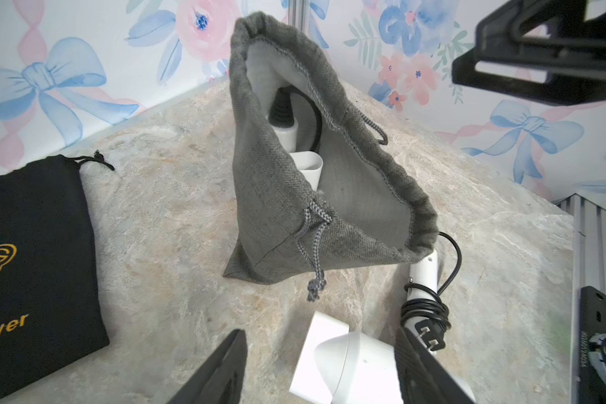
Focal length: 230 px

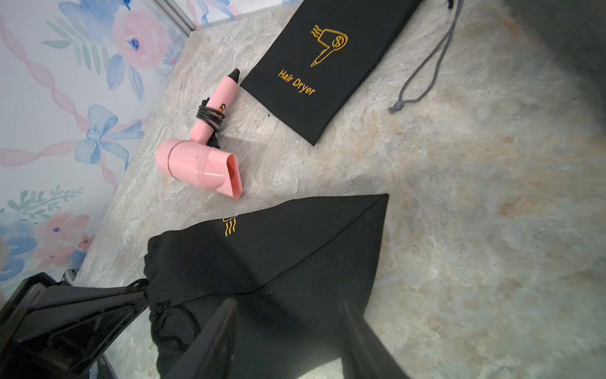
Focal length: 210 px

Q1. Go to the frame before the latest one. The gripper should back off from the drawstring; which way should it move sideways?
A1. right

